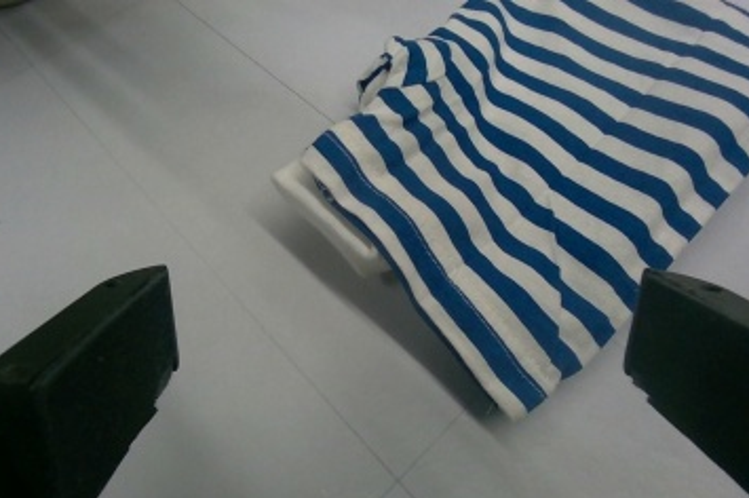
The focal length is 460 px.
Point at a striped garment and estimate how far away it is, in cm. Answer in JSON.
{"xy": [564, 180], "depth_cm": 18.3}
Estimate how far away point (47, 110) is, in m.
0.251
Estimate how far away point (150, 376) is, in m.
0.081
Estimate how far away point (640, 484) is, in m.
0.150
